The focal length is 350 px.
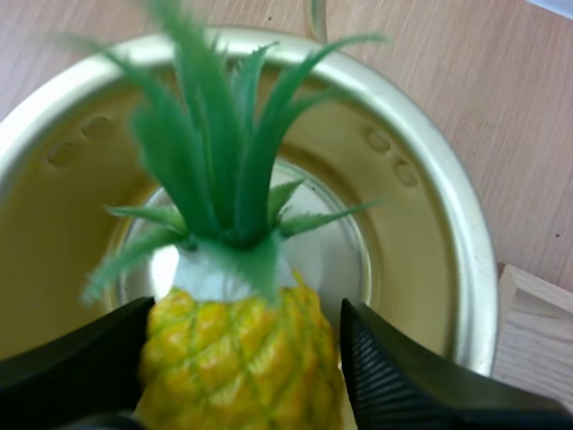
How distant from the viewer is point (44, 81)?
0.588 ft

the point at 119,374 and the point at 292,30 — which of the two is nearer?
the point at 119,374

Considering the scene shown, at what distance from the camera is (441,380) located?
65 mm

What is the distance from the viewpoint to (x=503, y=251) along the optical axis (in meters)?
0.17

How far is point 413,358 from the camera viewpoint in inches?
2.96

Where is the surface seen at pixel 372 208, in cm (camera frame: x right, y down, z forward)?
(3.6, -0.4, 14.8)

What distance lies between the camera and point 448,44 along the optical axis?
188mm

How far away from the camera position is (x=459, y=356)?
3.87 inches

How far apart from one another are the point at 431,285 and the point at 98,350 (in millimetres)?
101

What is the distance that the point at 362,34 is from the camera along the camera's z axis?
0.19 metres

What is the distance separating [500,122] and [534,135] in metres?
0.02

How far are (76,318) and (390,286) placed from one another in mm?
131

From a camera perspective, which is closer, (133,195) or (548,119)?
(133,195)

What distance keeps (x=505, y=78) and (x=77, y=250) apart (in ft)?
0.74

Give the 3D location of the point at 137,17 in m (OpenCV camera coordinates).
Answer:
(-0.082, -0.109, 0.185)

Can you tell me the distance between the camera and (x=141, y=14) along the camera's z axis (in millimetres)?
186

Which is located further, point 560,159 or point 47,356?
point 560,159
